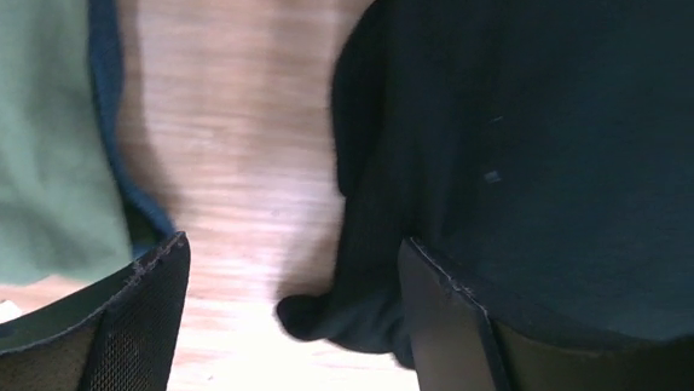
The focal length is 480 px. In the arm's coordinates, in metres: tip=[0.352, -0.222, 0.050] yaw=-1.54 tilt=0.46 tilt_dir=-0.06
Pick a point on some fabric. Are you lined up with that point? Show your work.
Fabric: pixel (18, 187)
Going straight down, the gripper lands at: (294, 194)
Offset right in the picture ≈ -0.085 m
Offset up in the picture ≈ 0.019 m
Picture right, in the arm's axes = (cos(yaw), sin(yaw)) = (cos(-1.54), sin(-1.54)) = (0.031, -1.000)
Picture up, in the arm's axes = (-sin(yaw), cos(yaw)) = (1.000, 0.031)
Move = offset right * picture right + offset up * picture up = -0.085 * (0.031, -1.000) + 0.019 * (1.000, 0.031) = (0.016, 0.086) m
Goal = tip + move = (0.352, -0.222) + (0.016, 0.086) = (0.368, -0.136) m
Distance to move = sqrt(0.016^2 + 0.086^2) = 0.087 m
Lined up (within 0.02 m)? 0.087 >= 0.02, so no
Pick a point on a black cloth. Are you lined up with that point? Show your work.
Black cloth: pixel (513, 96)
Going straight down, the gripper lands at: (294, 194)
Offset right in the picture ≈ 0.066 m
Offset up in the picture ≈ 0.045 m
Picture right, in the arm's axes = (cos(yaw), sin(yaw)) = (cos(-1.54), sin(-1.54)) = (0.031, -1.000)
Picture up, in the arm's axes = (-sin(yaw), cos(yaw)) = (1.000, 0.031)
Move = offset right * picture right + offset up * picture up = 0.066 * (0.031, -1.000) + 0.045 * (1.000, 0.031) = (0.047, -0.065) m
Goal = tip + move = (0.352, -0.222) + (0.047, -0.065) = (0.399, -0.287) m
Distance to move = sqrt(0.047^2 + (-0.065)^2) = 0.080 m
Lined up (within 0.02 m)? 0.080 >= 0.02, so no
